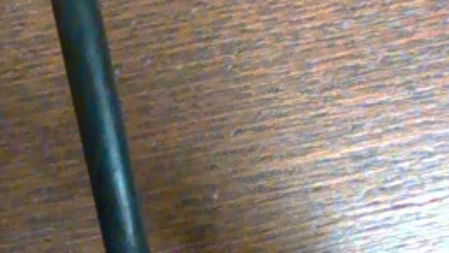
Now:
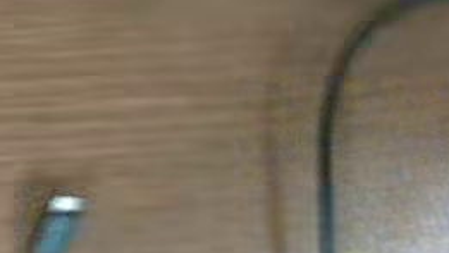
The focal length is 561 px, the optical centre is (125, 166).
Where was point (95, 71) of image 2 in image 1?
out of view
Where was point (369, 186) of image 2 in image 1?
out of view
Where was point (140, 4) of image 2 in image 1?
out of view
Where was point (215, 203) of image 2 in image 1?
out of view
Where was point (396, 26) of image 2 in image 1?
out of view
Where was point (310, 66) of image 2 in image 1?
out of view
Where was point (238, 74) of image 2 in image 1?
out of view
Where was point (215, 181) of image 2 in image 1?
out of view
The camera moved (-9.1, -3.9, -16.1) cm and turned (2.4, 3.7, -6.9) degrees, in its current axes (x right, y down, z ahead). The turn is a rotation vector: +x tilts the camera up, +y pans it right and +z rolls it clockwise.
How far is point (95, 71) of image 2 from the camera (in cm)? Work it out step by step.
In image 1: out of view, so can't triangulate
Depth by eye ~ 24.3 cm
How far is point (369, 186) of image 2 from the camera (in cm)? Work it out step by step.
In image 1: out of view, so can't triangulate
Depth by eye ~ 25.3 cm
